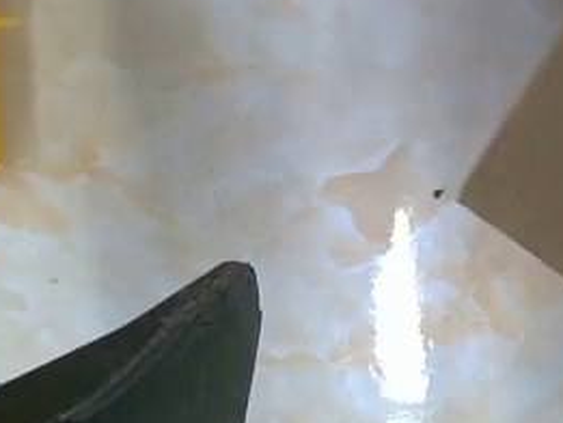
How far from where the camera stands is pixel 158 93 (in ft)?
0.87

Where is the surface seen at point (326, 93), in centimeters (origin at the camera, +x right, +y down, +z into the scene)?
(1.4, -3.6, 26.0)

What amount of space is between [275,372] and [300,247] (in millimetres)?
44

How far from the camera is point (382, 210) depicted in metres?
0.27

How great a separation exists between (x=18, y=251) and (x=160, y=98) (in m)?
0.07

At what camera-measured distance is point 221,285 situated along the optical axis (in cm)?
13.2

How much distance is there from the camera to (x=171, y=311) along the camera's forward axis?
121 millimetres

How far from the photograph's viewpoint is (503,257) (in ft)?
0.88

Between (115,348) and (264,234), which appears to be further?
(264,234)

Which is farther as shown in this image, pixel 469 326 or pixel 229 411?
pixel 469 326

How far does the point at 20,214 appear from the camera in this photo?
10.92 inches

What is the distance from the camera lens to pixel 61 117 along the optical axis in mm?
269

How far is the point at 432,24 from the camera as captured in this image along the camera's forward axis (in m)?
0.25

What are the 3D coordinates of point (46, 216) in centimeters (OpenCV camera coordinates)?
(-7.1, 0.1, 27.7)

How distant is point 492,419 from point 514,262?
0.06m

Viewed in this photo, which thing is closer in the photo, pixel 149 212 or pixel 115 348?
pixel 115 348

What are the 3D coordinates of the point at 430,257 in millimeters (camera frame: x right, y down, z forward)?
(48, 15, 270)

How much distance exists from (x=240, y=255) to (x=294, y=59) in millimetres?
65

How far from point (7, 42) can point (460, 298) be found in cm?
16.0

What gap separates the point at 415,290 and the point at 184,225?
0.08 metres

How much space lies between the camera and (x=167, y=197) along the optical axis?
27.2 centimetres

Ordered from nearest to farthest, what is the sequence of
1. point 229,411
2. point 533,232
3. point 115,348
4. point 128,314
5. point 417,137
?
point 115,348 < point 229,411 < point 533,232 < point 417,137 < point 128,314

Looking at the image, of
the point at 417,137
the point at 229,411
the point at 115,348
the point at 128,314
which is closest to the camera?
the point at 115,348
